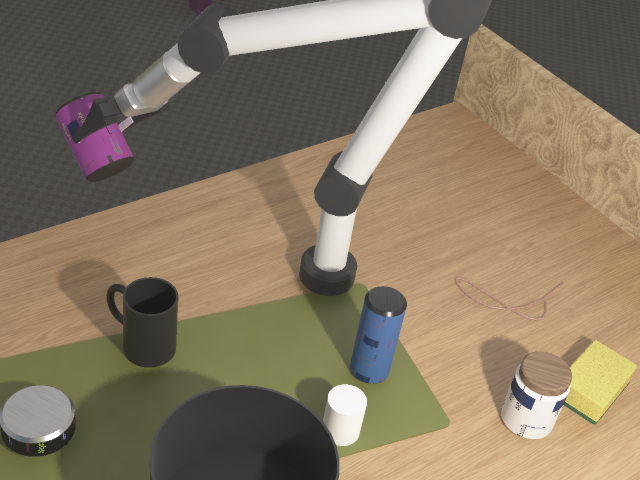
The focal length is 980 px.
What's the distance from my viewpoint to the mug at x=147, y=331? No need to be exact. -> The mug at x=147, y=331 lies at roughly 4 ft from the camera.
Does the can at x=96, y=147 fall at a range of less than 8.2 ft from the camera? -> Yes
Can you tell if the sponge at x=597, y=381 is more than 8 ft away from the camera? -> No
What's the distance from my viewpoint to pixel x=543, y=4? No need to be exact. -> The estimated depth of pixel x=543, y=4 from the camera is 13 ft.
